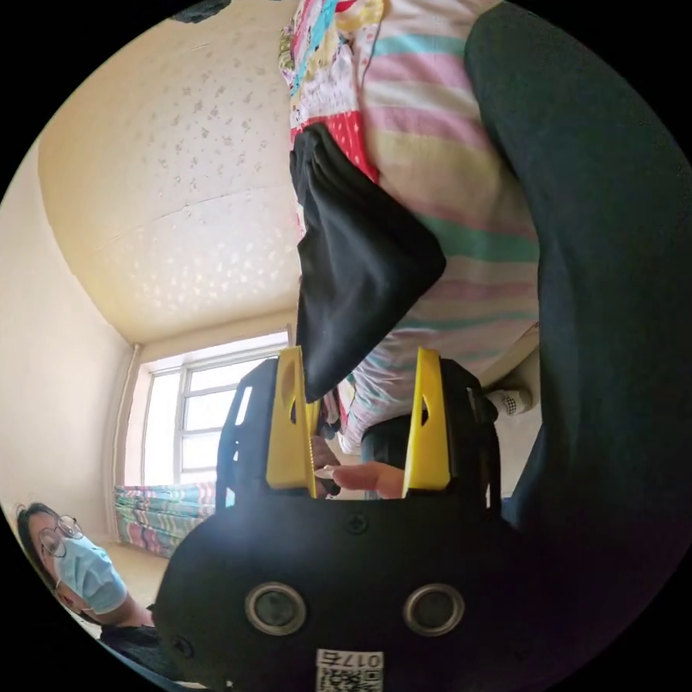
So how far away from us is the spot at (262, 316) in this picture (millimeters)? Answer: 2338 mm
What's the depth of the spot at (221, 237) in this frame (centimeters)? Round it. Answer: 151 cm
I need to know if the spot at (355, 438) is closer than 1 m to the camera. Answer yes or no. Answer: yes
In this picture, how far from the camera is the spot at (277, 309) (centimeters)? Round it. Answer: 233 cm
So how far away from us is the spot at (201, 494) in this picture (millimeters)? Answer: 1162 mm
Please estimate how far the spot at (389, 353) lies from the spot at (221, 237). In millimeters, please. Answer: 1884 mm
